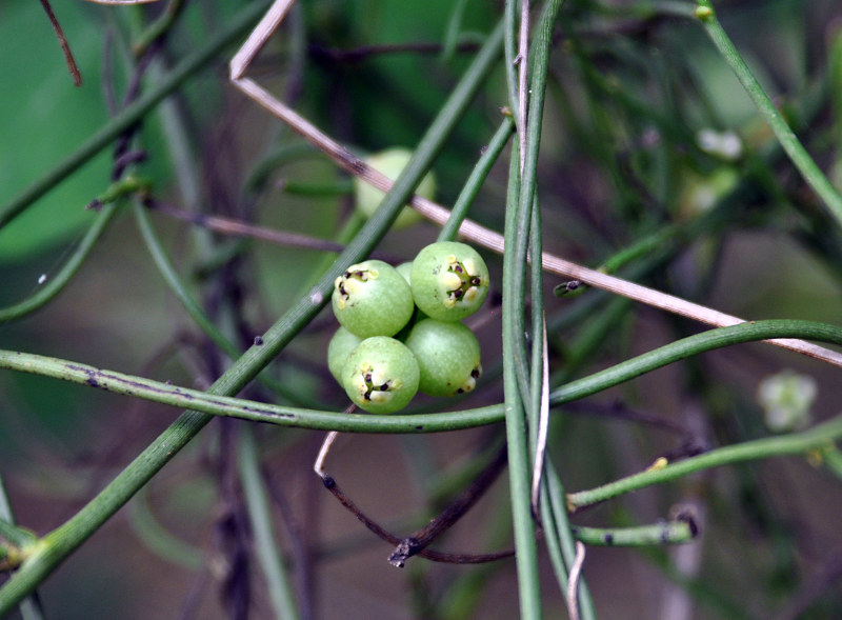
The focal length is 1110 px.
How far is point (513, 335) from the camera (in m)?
0.078
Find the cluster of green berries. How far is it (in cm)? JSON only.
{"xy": [407, 327], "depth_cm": 8.4}
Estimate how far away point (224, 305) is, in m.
0.132
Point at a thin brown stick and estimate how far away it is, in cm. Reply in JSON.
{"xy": [430, 527], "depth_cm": 8.1}
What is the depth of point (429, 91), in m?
0.156
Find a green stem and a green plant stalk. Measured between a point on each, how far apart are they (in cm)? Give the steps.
Green stem: at (516, 406), depth ≈ 7.7 cm
Green plant stalk: at (536, 331), depth ≈ 7.9 cm
Gap in the image plane ≈ 0.5 cm
Depth gap = 7.9 - 7.7 = 0.2 cm
Total distance = √(gap in the image plane² + depth gap²) = √(0.5² + 0.2²) = 0.5 cm
